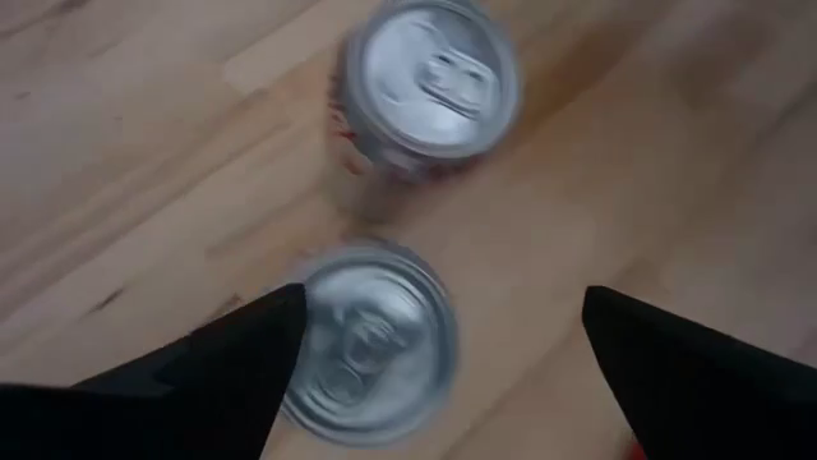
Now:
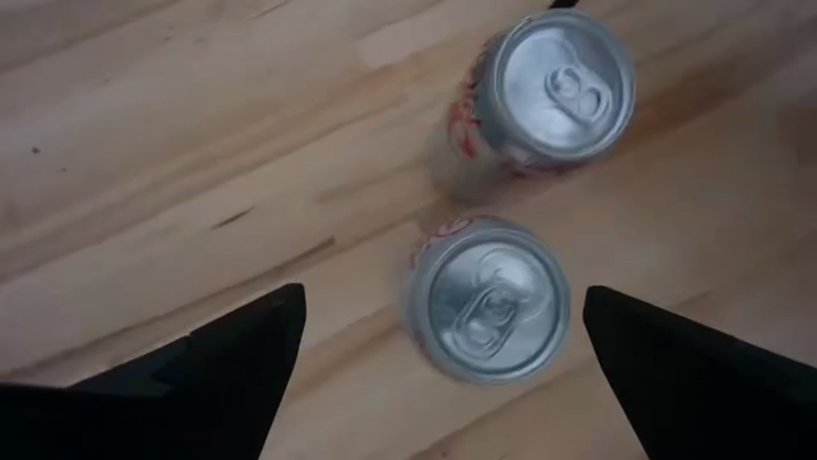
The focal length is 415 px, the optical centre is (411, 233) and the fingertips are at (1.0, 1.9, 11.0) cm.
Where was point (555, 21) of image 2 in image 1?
[413, 3]
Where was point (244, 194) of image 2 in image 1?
[117, 267]
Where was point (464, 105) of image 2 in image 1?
[333, 118]
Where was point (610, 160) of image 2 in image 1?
[514, 147]
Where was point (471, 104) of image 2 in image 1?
[340, 115]
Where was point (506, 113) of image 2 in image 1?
[376, 118]
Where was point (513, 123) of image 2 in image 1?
[388, 128]
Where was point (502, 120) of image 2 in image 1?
[374, 128]
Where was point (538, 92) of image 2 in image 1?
[410, 88]
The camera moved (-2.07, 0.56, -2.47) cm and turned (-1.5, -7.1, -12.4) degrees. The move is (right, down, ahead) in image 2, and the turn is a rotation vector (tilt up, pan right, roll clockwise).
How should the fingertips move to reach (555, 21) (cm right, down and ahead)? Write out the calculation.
In image 1: (413, 3)
Lens distortion: small
With the camera's turn undone = (413, 3) rotated by (1.5, 7.1, 12.4) degrees = (517, -4)
Shift in x = 517 - 555 = -38 px
Pixels from centre = 517 - 411 = 106 px
Depth = (focal length * move right - pixels from centre * move ahead) / shift = (415 * (-2.07) - 106 * (-2.47)) / (-38) = (-859.05 - (-261.82)) / (-38) = -597.23 / (-38) = 15.7 cm
Right of the camera = (x - centre x) * depth / focal length = (555 - 411) * 15.7 / 415 = 5.4 cm
Down from the camera = (y - centre y) * depth / focal length = (21 - 233) * 15.7 / 415 = -8.0 cm
From the fingertips = (right, down, depth) - fingertips = (5.4, -8.0, 15.7) - (1.0, 1.9, 11.0) = (4.4, -9.9, 4.7) cm
Would closing now pinch that exact spot? no
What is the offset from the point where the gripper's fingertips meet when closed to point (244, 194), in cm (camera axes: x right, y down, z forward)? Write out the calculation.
In image 1: (117, 267)
Lens distortion: small
With the camera's turn undone = (117, 267) rotated by (1.5, 7.1, 12.4) degrees = (189, 200)
Shift in x = 189 - 244 = -55 px
Pixels from centre = 189 - 411 = -222 px
Depth = (focal length * move right - pixels from centre * move ahead) / shift = (415 * (-2.07) - (-222) * (-2.47)) / (-55) = (-859.05 - 548.34) / (-55) = -1407.39 / (-55) = 25.6 cm
Right of the camera = (x - centre x) * depth / focal length = (244 - 411) * 25.6 / 415 = -10.3 cm
Down from the camera = (y - centre y) * depth / focal length = (194 - 233) * 25.6 / 415 = -2.4 cm
From the fingertips = (right, down, depth) - fingertips = (-10.3, -2.4, 25.6) - (1.0, 1.9, 11.0) = (-11.3, -4.3, 14.6) cm
Would closing now pinch that exact spot? no
